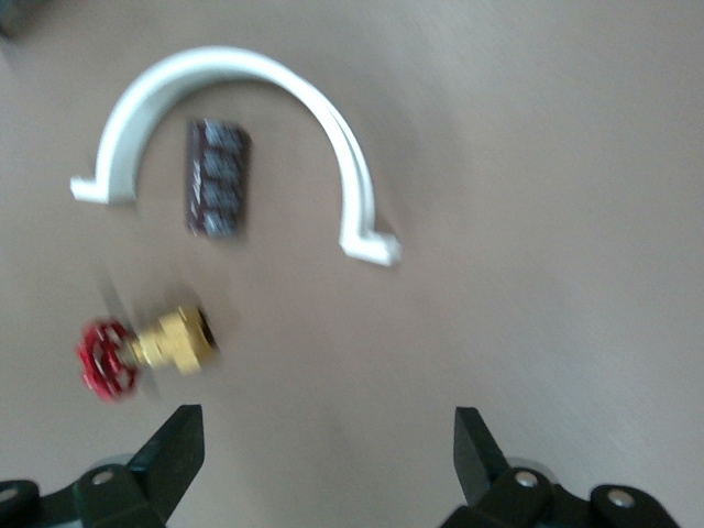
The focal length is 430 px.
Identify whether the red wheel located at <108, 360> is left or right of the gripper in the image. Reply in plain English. Aligning the TCP with the red wheel located at <108, 360> requires a shift to the left.
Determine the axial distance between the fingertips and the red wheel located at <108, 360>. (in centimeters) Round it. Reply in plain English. The red wheel located at <108, 360> lies ahead of the gripper tips, along the gripper axis, by 10 cm.
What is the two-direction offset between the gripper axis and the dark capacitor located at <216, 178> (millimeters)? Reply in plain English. The alignment correction needed for the dark capacitor located at <216, 178> in the end effector's frame is 66 mm left and 105 mm up.
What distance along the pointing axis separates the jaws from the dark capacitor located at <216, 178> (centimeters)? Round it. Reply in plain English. To be level with the dark capacitor located at <216, 178>, the gripper must still advance 8 cm.
